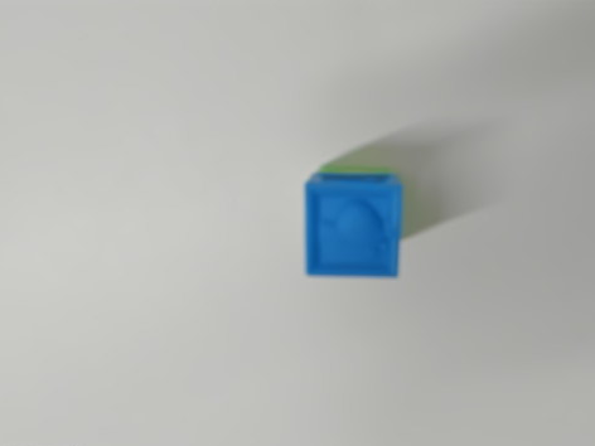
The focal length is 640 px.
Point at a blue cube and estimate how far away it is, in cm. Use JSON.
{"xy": [353, 208], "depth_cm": 35.4}
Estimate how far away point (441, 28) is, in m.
0.42
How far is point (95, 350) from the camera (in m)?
0.49
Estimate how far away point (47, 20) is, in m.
0.42
